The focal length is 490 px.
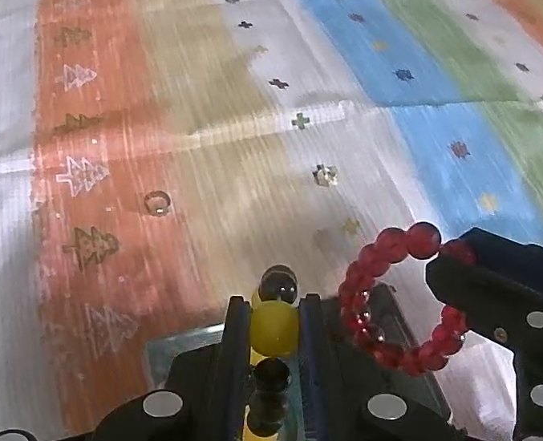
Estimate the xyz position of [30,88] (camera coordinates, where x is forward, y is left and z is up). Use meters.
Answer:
(0.423, 0.233, 0.125)

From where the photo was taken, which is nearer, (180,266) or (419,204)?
(180,266)

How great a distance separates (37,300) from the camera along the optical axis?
301mm

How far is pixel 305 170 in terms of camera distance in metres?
0.401

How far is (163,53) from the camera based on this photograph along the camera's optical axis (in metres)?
0.472

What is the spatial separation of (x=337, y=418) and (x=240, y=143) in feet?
1.134

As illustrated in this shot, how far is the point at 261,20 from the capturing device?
523mm

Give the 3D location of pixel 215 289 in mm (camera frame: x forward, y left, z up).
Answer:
(332, 38, -47)

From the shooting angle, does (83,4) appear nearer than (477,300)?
No

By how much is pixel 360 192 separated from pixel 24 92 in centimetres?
32.5

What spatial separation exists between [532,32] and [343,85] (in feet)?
1.231

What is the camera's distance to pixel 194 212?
0.368 m

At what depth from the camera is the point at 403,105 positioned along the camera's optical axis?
464mm

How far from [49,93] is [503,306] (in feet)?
1.398

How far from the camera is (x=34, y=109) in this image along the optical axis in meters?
0.408

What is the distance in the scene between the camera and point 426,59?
521mm

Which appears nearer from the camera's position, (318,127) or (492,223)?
(492,223)
